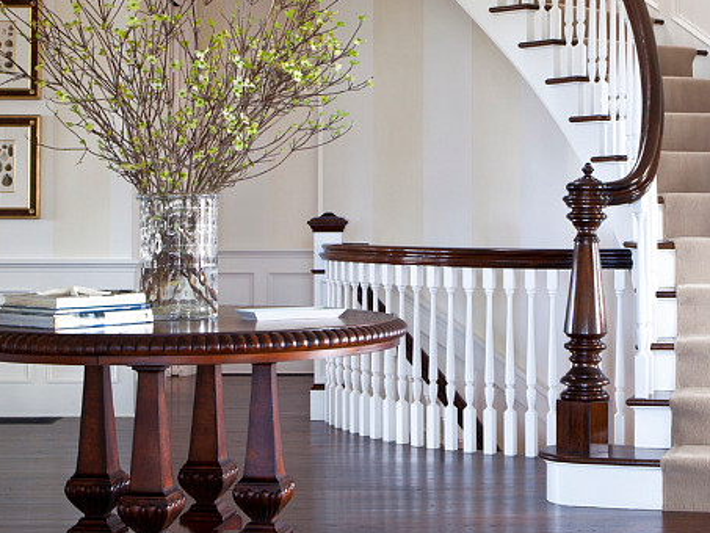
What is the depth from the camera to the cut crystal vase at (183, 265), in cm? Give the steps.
Edge pixels: (178, 195), (178, 320)
Real span across the view ≈ 34.7 cm
Apparent span = 320 - 195 = 125 px
Focal length ≈ 1190 px
Depth = focal length × real span / apparent span = 1190 × 34.7 / 125 = 330.3 cm
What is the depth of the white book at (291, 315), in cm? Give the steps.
Edge pixels: (238, 314), (344, 312)
Real span across the view ≈ 29.3 cm
Apparent span = √((344 - 238)² + (314 - 312)²) = 106 px
Depth = focal length × real span / apparent span = 1190 × 29.3 / 106 = 328.9 cm
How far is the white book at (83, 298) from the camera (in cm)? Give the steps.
Edge pixels: (3, 300), (146, 296)
Real span across the view ≈ 36.8 cm
Apparent span = √((146 - 3)² + (300 - 296)²) = 143 px
Depth = focal length × real span / apparent span = 1190 × 36.8 / 143 = 306.2 cm
